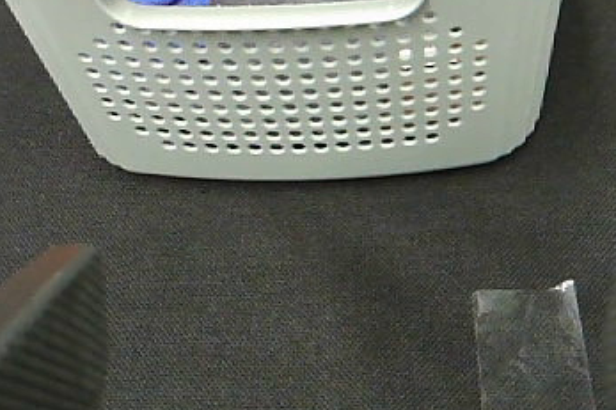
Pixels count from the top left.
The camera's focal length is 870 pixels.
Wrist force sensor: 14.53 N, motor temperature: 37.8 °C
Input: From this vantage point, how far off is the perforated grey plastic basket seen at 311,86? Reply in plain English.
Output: The depth is 36.4 cm.
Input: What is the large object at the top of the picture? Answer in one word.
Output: Basket
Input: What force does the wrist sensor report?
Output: 14.53 N
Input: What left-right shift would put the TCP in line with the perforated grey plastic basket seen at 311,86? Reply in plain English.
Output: It comes to 1.6 cm to the left.
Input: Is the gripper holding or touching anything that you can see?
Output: Nothing that can be seen
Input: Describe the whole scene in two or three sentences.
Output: A light grey plastic basket with rows of small holes sits on a dark, woven-looking surface, with something blue partly visible through its handle opening. A clear piece of plastic film or tape lies at the lower right. Part of a dark, ridged gripper finger shows at the lower left.
